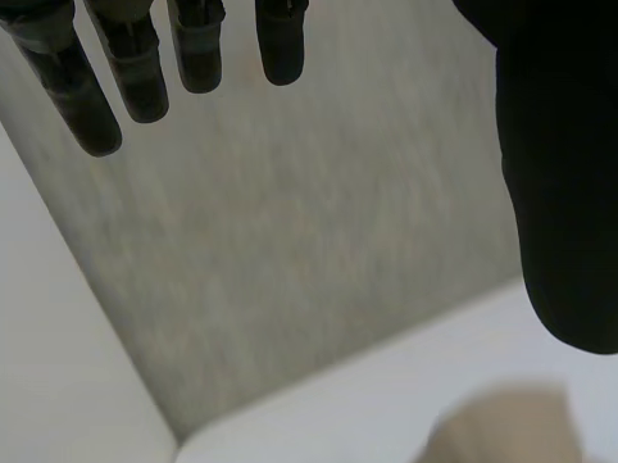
Distance of point (330, 230) from camera < 100 centimetres? Answer: yes
Distance of point (114, 230) from camera < 37 centimetres? Answer: no
Distance of point (112, 184) from camera < 100 centimetres? Answer: yes
